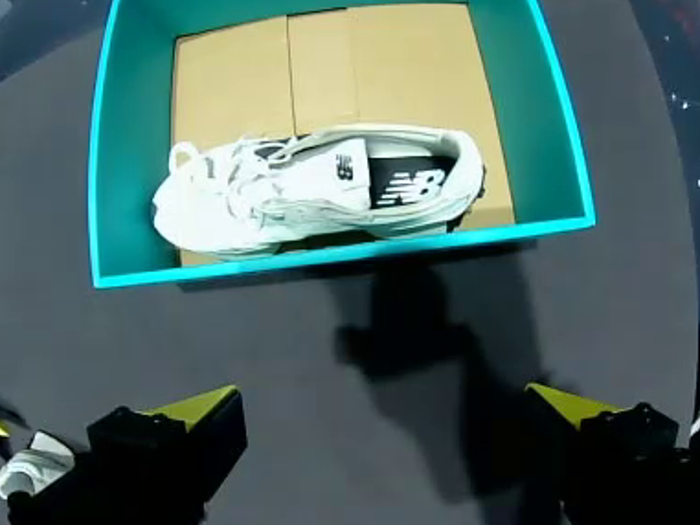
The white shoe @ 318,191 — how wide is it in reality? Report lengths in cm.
around 7.8 centimetres
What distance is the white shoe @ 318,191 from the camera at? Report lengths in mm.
around 274 millimetres
